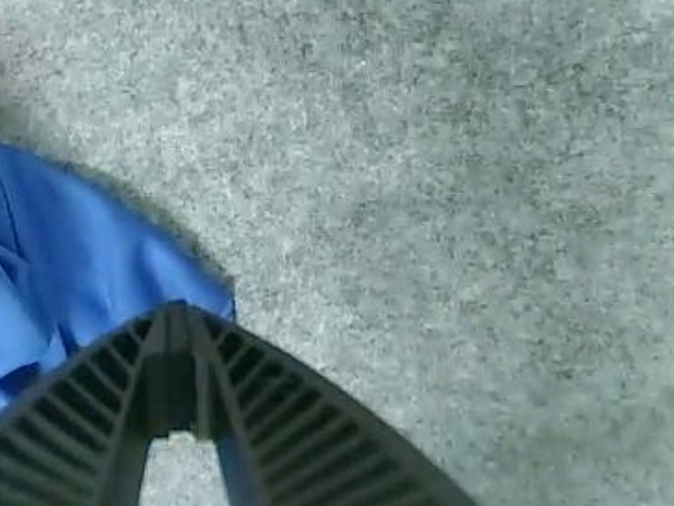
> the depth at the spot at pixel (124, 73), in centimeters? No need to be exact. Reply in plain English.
Measured from the camera, the spot at pixel (124, 73) is 24 centimeters away.
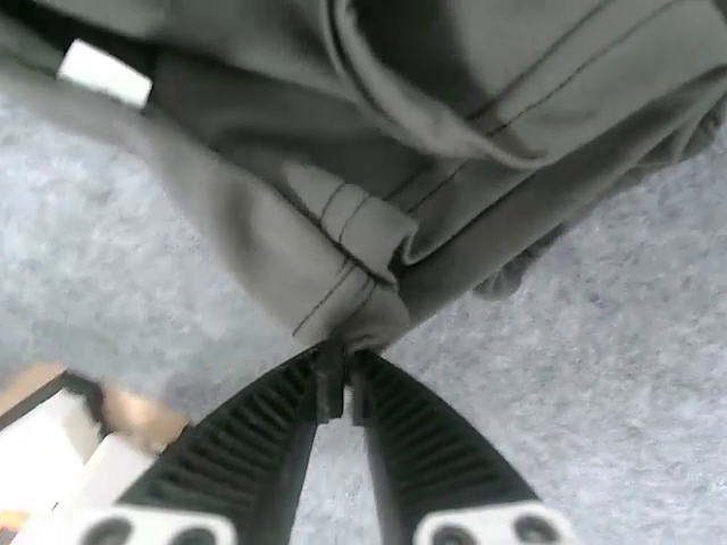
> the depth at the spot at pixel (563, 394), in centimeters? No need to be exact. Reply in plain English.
Measured from the camera, the spot at pixel (563, 394) is 18 centimeters away.
